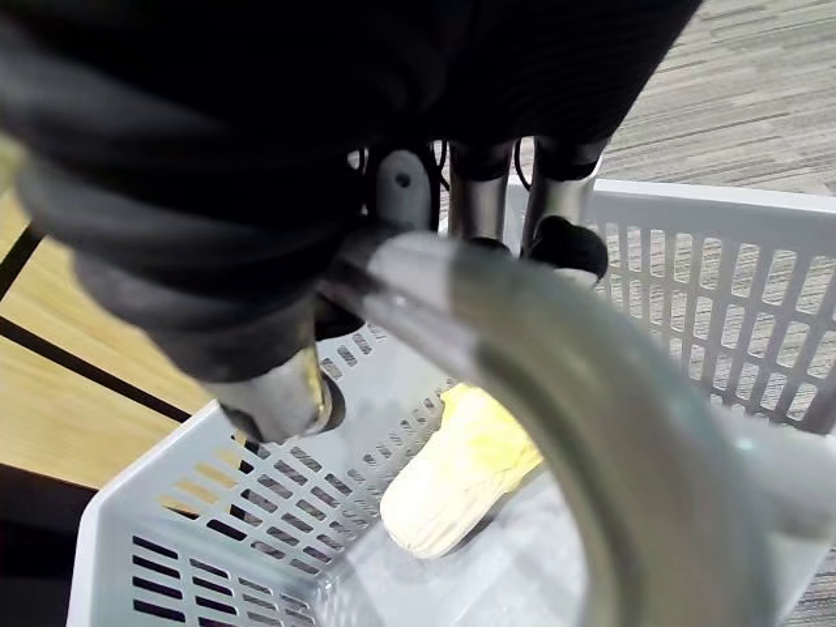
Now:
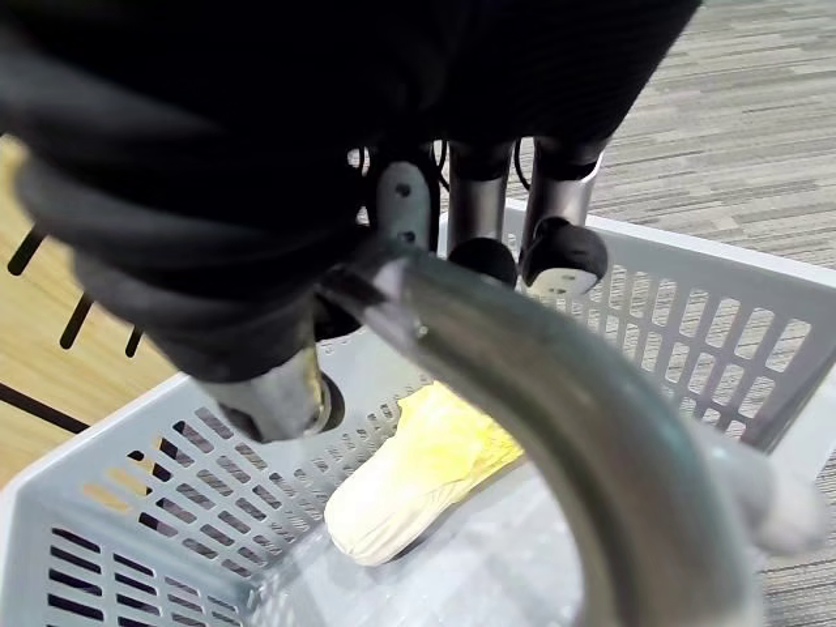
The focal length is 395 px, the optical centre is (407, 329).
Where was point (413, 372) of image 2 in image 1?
hidden
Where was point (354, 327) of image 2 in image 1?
on the gripper
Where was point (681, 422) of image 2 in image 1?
on the gripper
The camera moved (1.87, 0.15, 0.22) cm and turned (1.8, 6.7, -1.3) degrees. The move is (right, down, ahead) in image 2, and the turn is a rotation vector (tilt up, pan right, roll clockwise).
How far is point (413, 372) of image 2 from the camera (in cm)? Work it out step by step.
In image 1: hidden, so can't triangulate
Estimated depth: about 31.1 cm
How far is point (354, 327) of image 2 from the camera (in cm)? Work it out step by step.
In image 1: it moves with the camera, so can't triangulate
Estimated depth: about 9.3 cm
